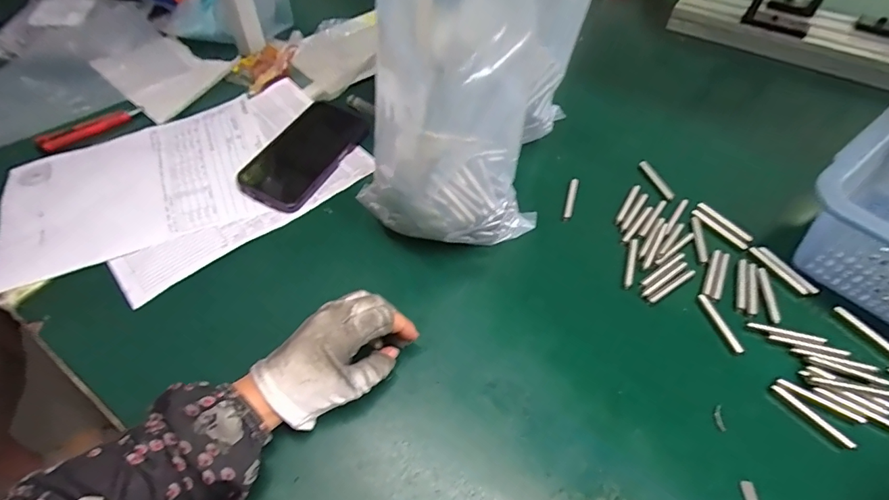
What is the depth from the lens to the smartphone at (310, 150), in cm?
50.1
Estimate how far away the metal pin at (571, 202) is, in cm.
45.9
